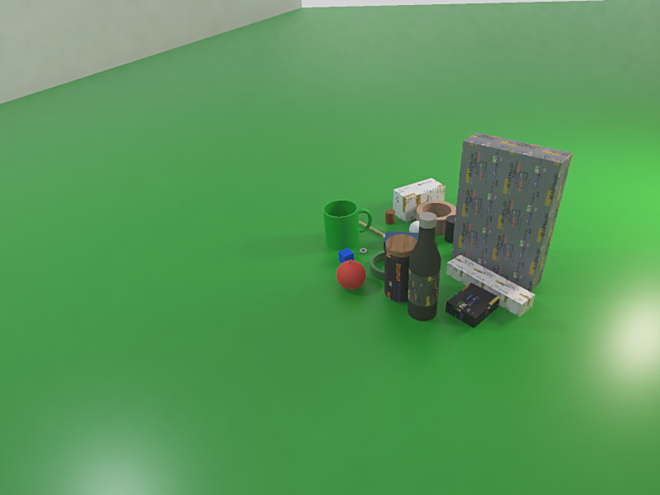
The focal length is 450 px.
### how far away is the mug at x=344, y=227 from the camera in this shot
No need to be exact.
approximately 43 inches

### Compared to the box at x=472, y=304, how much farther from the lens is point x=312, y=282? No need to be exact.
approximately 6 inches

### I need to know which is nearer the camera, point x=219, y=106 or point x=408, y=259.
point x=408, y=259

